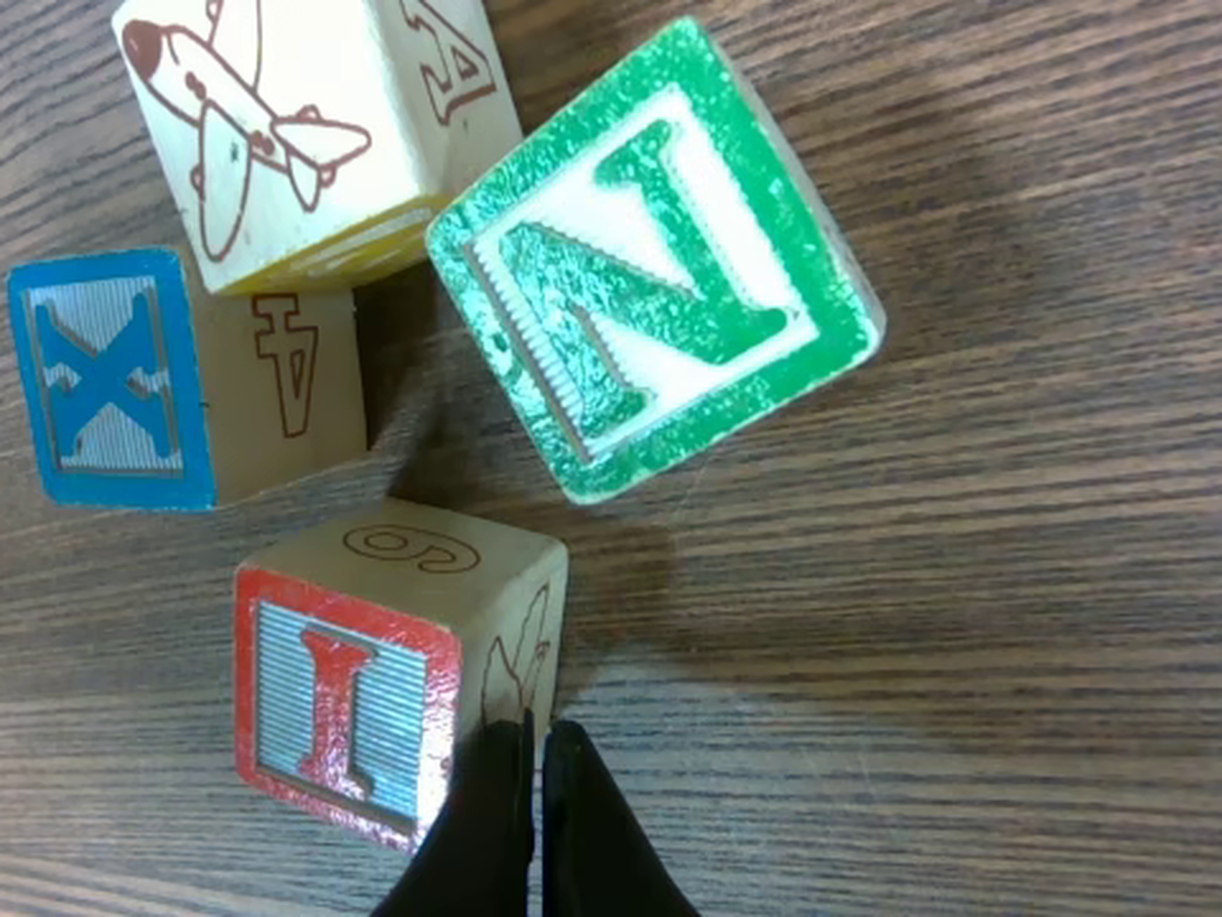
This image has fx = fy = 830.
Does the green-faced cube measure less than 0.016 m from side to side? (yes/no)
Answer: no
